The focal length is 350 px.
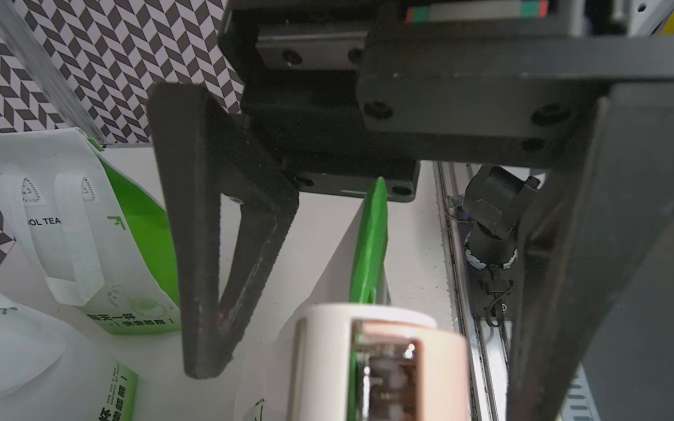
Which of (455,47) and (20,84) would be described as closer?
(455,47)

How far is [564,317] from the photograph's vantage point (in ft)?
0.241

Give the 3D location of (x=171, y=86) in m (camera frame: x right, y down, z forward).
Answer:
(-0.045, -0.031, 0.099)

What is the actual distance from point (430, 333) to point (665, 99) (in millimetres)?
56

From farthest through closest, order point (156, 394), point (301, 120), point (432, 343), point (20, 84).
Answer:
point (20, 84)
point (156, 394)
point (301, 120)
point (432, 343)

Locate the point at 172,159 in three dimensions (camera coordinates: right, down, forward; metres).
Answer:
(-0.046, -0.013, 0.100)

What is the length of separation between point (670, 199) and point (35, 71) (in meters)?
0.864

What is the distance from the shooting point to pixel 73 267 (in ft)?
1.137

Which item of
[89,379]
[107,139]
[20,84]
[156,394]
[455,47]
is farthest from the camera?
[107,139]

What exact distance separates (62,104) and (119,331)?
48.7 centimetres

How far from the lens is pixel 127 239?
0.349 meters

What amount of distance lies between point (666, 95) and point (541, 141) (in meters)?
0.029

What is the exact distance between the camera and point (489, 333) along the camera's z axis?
1.386 ft

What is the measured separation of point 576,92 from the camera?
0.074 metres

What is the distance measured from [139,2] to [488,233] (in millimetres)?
634

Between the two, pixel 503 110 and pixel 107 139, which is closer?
pixel 503 110

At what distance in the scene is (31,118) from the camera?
0.633 m

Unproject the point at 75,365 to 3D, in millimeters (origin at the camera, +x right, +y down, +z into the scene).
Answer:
(-246, 138, 308)

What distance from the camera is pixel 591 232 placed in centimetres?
7.0

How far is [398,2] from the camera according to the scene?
0.291 feet

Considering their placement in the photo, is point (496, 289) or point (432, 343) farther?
point (496, 289)

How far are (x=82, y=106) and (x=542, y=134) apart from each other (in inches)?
34.45

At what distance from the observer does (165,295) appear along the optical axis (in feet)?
1.292
